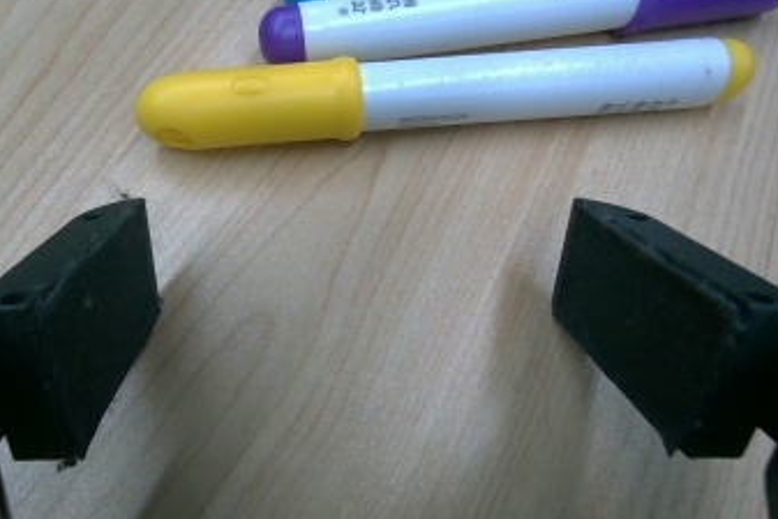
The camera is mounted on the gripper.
Vertical direction in the photo, the yellow marker at 432,93 to the purple marker at 527,12: up.
Answer: to be horizontally centred in the photo, the purple marker at 527,12 moves left.
